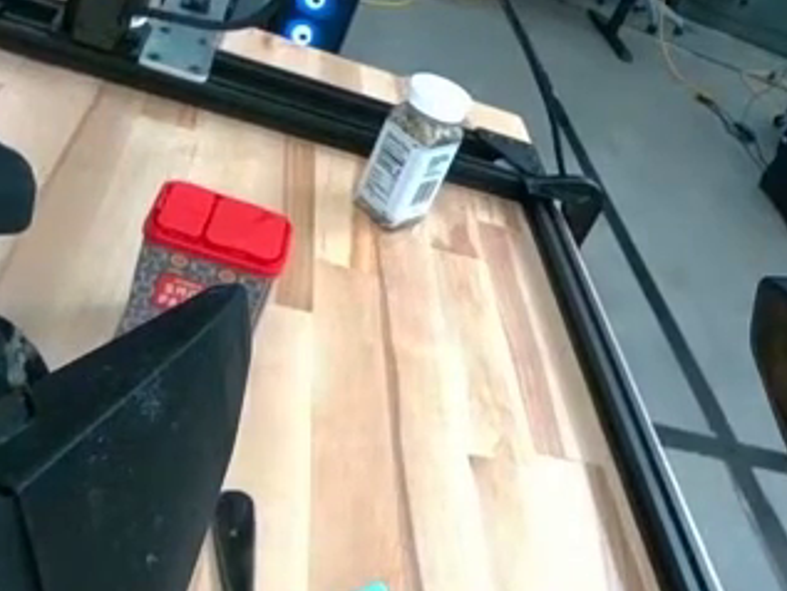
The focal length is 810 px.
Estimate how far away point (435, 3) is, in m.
3.968
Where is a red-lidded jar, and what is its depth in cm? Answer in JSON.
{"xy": [214, 242], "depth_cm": 36.6}
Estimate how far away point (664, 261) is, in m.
2.718
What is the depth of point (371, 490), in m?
0.389
